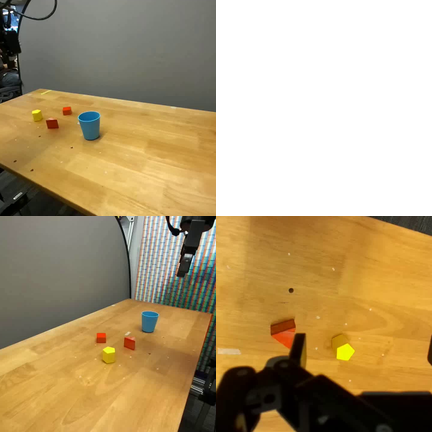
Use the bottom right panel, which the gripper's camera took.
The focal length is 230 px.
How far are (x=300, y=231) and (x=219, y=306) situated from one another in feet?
0.64

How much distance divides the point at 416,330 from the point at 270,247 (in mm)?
370

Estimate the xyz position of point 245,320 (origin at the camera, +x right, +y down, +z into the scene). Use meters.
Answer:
(-0.148, -0.007, 0.437)

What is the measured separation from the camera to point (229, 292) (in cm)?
40.8

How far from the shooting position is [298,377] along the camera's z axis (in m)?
0.10

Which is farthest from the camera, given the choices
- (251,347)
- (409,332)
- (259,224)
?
(409,332)

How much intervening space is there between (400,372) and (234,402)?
0.55 m

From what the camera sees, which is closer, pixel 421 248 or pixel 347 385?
pixel 421 248

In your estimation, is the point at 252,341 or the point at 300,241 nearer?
the point at 300,241

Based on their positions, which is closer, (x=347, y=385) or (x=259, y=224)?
(x=259, y=224)

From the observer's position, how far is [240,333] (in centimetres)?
44.7

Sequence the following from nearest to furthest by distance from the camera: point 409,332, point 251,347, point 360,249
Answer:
point 360,249 → point 251,347 → point 409,332

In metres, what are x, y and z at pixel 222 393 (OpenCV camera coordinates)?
(-0.041, 0.028, 0.093)

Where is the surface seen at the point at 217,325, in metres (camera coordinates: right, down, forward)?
(-0.197, 0.003, 0.430)

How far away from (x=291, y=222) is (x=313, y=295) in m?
0.13

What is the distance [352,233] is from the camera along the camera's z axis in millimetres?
408

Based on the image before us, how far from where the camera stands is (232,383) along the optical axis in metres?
0.10

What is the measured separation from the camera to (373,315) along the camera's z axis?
0.49 metres

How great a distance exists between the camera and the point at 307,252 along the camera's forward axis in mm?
405

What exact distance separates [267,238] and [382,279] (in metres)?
0.23

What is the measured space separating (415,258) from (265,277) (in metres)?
0.29

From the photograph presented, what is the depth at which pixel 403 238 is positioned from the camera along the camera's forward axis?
0.43 metres

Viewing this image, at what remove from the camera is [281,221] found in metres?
0.38
